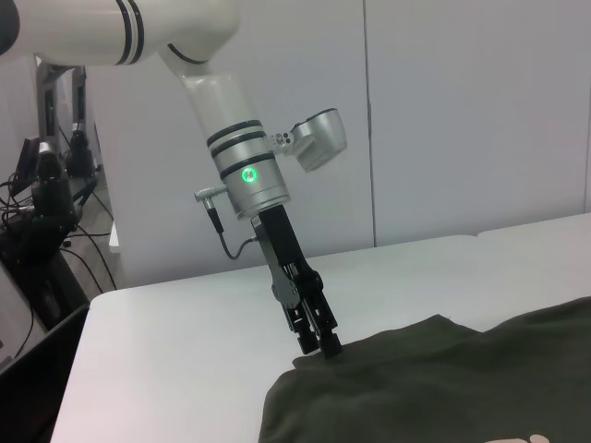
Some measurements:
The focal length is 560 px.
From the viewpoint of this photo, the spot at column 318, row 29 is 0.81 metres away.
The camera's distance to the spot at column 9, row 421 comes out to 0.65 metres.
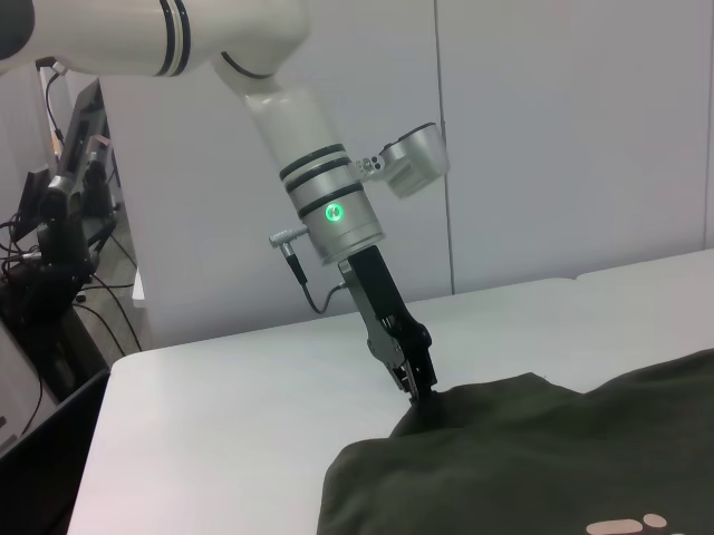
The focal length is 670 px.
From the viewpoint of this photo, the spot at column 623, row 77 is 0.90 metres away.
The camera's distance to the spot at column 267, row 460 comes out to 0.57 metres.
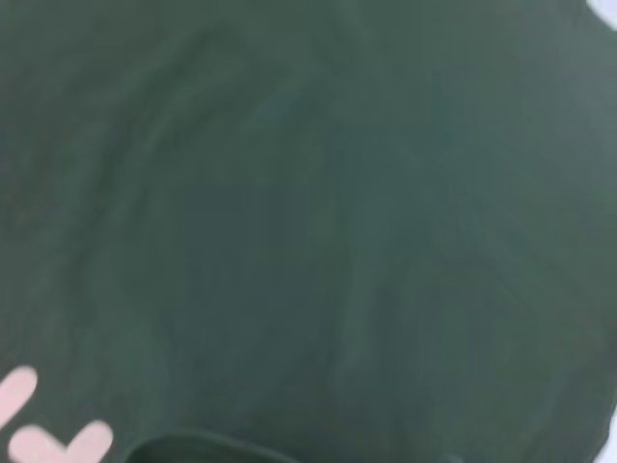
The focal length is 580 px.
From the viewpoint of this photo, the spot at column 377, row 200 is 0.33 metres away.
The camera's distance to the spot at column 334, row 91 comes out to 0.36 metres.
